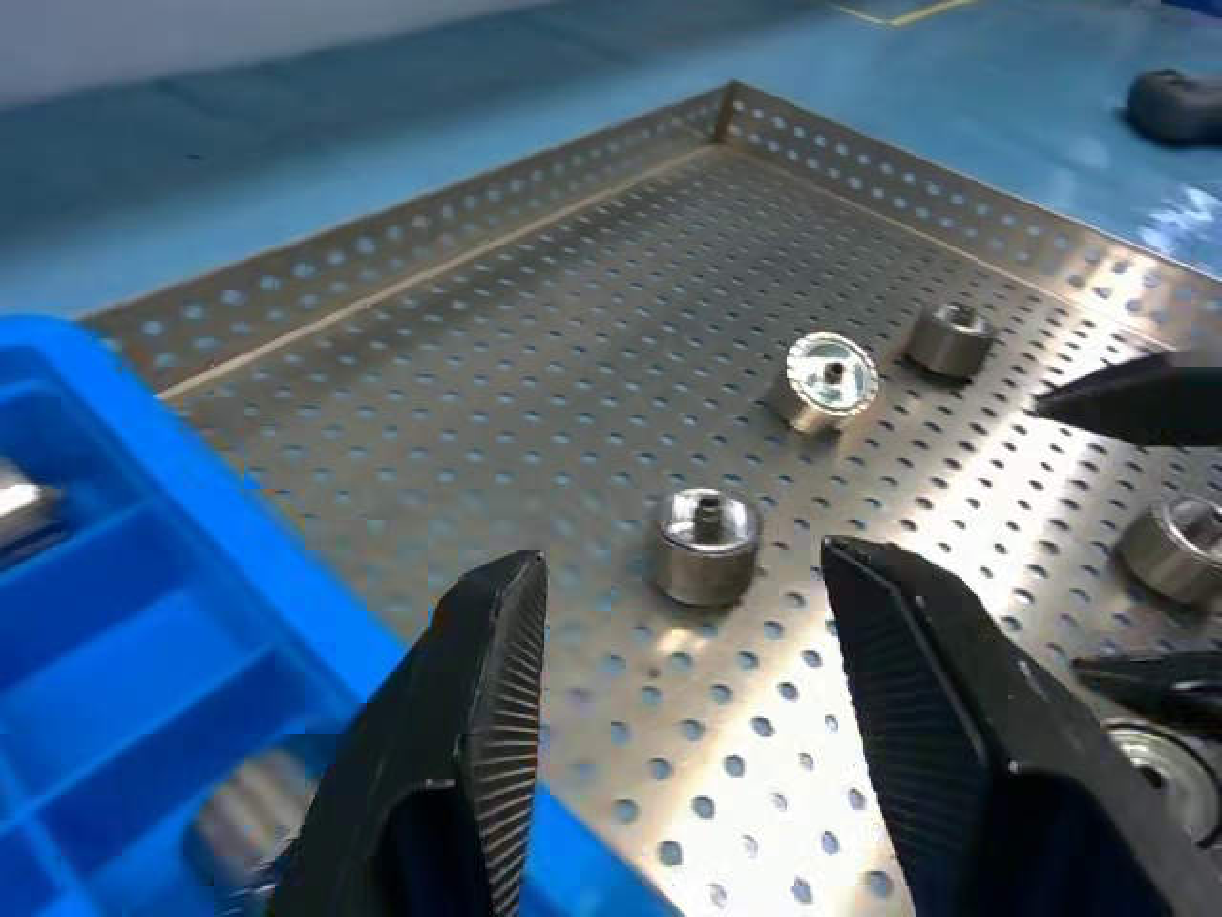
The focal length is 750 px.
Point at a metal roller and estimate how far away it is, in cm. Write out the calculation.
Location: (951, 339)
Opposite edges: (916, 321), (986, 356)
Apparent span = sqrt((986 - 916)**2 + (356 - 321)**2) = 78 px
Real span ~ 3.7 cm
Distance from the camera = focal length * real span / apparent span = 750 * 3.7 / 78 = 35.6 cm
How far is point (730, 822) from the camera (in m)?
0.21
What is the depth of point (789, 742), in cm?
22.7
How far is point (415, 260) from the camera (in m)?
0.36
